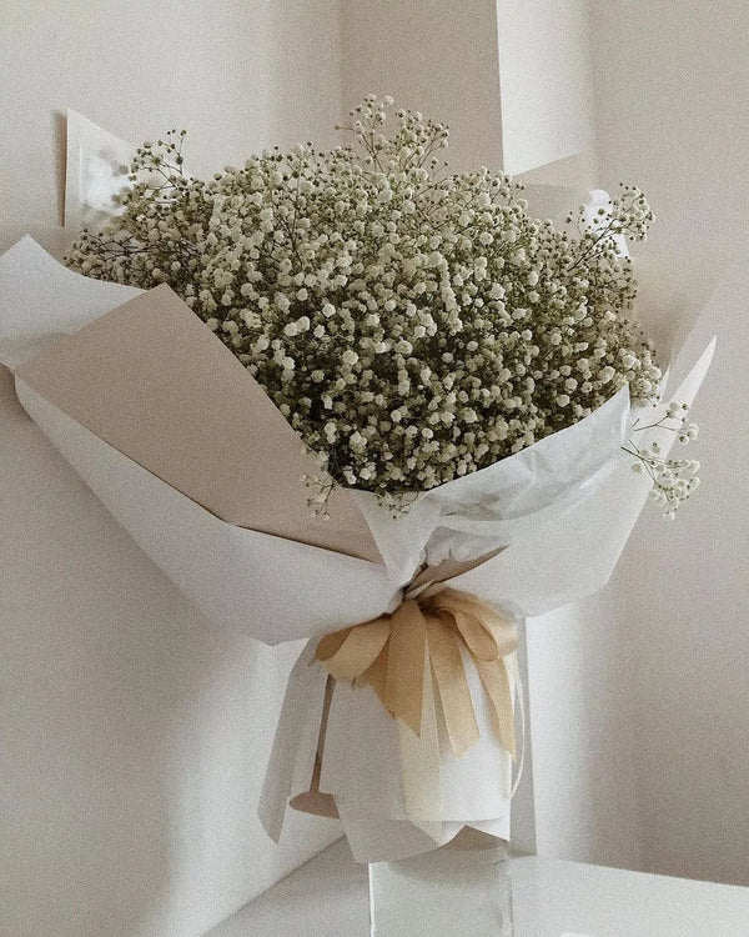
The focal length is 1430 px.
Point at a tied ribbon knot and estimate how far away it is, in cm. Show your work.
Pixel: (437, 650)
Endpoints: (322, 637), (509, 685)
Apparent size = √((509 − 322)² + (685 − 637)²) = 193 px
Real size ≈ 13.5 cm
Depth = focal length × real size ÷ apparent size = 1430 × 13.5 ÷ 193 = 100.0 cm
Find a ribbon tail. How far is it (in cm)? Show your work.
Pixel: (422, 766)
Endpoints: (425, 661), (427, 835)
Apparent size = √((427 − 425)² + (835 − 661)²) = 174 px
Real size ≈ 11.8 cm
Depth = focal length × real size ÷ apparent size = 1430 × 11.8 ÷ 174 = 97.0 cm
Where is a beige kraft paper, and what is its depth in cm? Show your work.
Pixel: (194, 420)
Endpoints: (76, 332), (378, 560)
Apparent size = √((378 − 76)² + (560 − 332)²) = 378 px
Real size ≈ 23.4 cm
Depth = focal length × real size ÷ apparent size = 1430 × 23.4 ÷ 378 = 88.5 cm
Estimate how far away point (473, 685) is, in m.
1.019
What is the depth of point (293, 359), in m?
0.901
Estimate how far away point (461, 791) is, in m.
0.987
